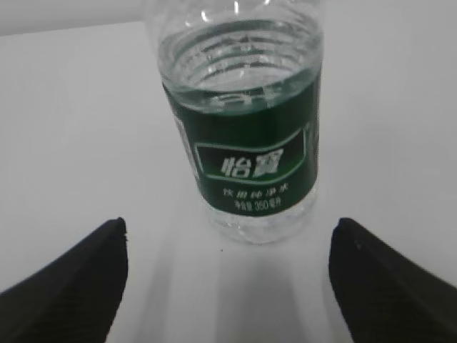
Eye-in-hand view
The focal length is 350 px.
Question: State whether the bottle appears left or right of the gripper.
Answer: right

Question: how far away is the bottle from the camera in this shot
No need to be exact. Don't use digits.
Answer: eleven centimetres

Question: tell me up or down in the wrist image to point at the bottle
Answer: up

